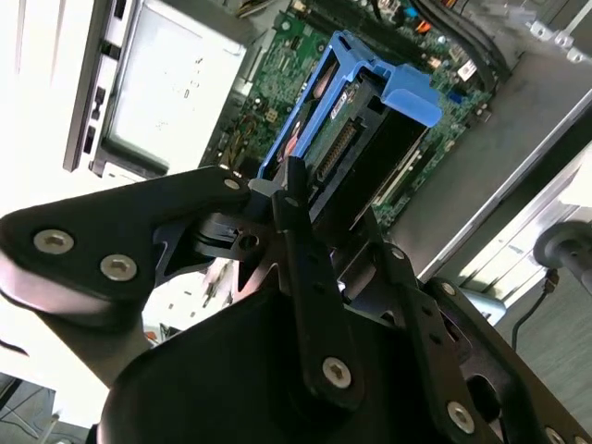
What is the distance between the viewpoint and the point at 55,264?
0.208 ft

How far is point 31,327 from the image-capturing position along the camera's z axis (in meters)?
0.07

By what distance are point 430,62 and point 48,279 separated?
0.40m

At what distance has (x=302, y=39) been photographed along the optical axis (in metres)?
0.39

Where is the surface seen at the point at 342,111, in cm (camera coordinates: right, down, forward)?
(1.8, -4.0, 13.5)

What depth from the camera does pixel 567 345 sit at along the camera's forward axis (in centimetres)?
188.9

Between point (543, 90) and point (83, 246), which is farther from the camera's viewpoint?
point (543, 90)

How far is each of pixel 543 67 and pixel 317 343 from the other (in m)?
0.40

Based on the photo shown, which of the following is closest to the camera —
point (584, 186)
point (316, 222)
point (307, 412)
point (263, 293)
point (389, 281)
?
point (307, 412)

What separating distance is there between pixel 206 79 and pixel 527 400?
0.27 m

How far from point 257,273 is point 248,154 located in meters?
0.37

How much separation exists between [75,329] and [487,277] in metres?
0.61

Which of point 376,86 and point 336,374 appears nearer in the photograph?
point 336,374

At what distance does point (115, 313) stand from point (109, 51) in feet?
0.84

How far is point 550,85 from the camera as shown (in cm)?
32.0

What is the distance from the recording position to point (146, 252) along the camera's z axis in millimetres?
75

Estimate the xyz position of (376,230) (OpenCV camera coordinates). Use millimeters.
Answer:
(30, 4, 134)

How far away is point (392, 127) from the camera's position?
0.386 ft

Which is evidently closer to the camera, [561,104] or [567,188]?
[561,104]

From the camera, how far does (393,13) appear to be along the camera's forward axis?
35.3 cm

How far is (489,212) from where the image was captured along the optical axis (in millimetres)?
313

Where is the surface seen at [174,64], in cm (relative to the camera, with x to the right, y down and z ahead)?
(-9.0, -11.6, 27.0)

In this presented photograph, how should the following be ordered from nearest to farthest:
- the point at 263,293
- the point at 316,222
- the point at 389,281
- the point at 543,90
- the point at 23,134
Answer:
the point at 263,293 → the point at 389,281 → the point at 316,222 → the point at 23,134 → the point at 543,90
